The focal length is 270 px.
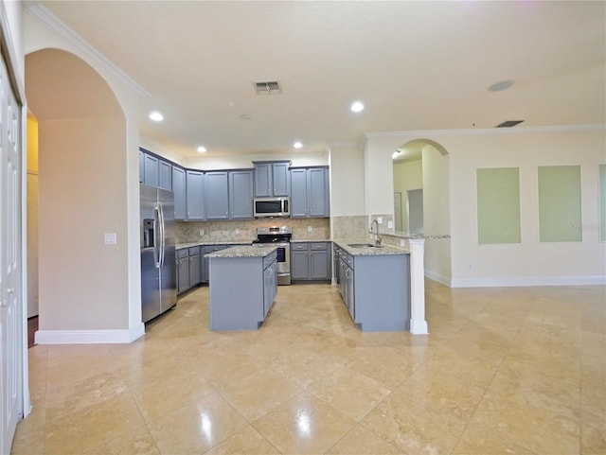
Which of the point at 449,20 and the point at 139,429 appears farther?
the point at 449,20

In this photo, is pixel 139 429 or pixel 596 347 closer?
pixel 139 429

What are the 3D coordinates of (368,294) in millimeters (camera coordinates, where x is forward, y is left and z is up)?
(3158, -769, -786)

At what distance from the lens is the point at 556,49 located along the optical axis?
8.66 ft

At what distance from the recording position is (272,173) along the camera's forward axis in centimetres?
602

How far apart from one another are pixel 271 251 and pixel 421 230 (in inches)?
241

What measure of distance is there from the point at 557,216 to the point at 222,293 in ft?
19.5

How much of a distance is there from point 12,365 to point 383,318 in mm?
3105

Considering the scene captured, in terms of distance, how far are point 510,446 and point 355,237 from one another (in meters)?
4.14

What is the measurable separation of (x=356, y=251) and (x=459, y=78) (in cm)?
232

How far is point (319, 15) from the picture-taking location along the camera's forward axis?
2111 millimetres

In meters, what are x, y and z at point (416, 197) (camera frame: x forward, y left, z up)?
(8.00, -3.35, 0.90)

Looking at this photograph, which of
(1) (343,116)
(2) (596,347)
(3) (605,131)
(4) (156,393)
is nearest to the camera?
(4) (156,393)

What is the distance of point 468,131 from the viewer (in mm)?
4938

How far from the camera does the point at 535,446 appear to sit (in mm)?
1479

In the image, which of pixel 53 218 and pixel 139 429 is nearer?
pixel 139 429

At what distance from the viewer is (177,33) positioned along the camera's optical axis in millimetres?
2270

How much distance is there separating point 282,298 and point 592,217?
575 centimetres

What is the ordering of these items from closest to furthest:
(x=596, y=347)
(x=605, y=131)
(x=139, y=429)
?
1. (x=139, y=429)
2. (x=596, y=347)
3. (x=605, y=131)

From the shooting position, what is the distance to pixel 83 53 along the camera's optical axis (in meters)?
2.40

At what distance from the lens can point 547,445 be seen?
1.49 m

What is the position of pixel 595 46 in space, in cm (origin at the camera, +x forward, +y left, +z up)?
(262, -283, 175)

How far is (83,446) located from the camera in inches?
60.5
